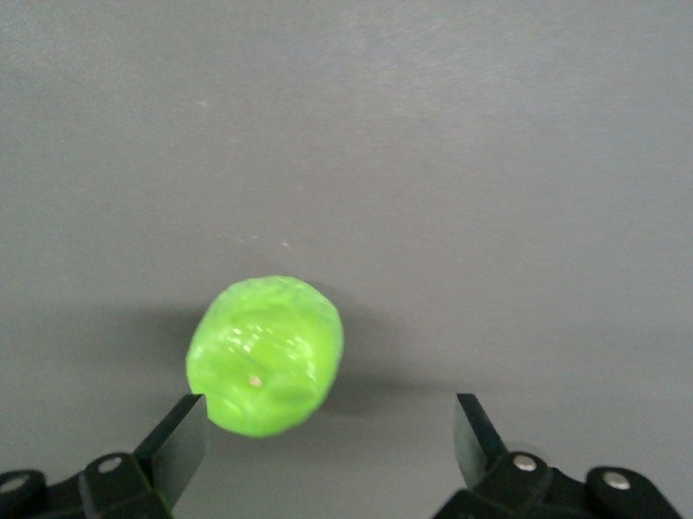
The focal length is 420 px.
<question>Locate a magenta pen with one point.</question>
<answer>There isn't a magenta pen in this view.</answer>
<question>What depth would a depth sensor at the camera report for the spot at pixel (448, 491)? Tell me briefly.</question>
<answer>Around 26.7 centimeters.</answer>
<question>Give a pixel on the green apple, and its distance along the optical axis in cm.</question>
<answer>(265, 355), 17.8 centimeters</answer>
